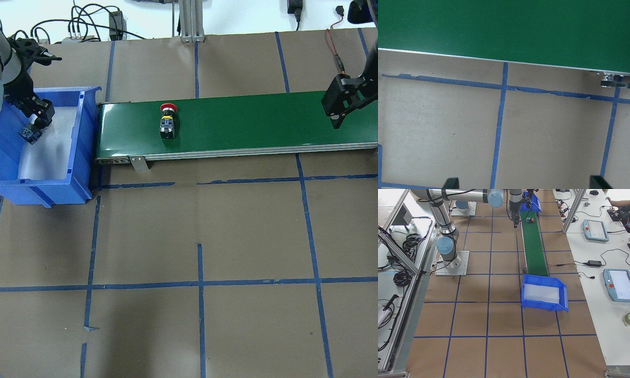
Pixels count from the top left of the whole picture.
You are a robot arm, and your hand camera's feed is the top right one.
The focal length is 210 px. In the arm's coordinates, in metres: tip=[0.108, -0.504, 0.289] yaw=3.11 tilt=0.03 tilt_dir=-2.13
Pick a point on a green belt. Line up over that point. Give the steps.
Green belt: pixel (506, 21)
Spot straight below the gripper: (511, 121)
Offset right in the picture ≈ -0.008 m
Offset up in the picture ≈ 0.181 m
Picture right, in the arm's axes = (cos(yaw), sin(yaw)) = (cos(3.11), sin(3.11)) = (-1.000, 0.032)
Picture up, in the arm's axes = (-sin(yaw), cos(yaw)) = (-0.032, -1.000)
Move = offset right × picture right + offset up × picture up = -0.008 × (-1.000, 0.032) + 0.181 × (-0.032, -1.000) = (0.002, -0.181) m
New position = tip + move = (0.108, -0.504) + (0.002, -0.181) = (0.110, -0.685) m
Length of the move = √(0.002² + (-0.181)²) = 0.181 m
Lined up before moving (within 0.02 m)? 0.181 ≥ 0.02, so no
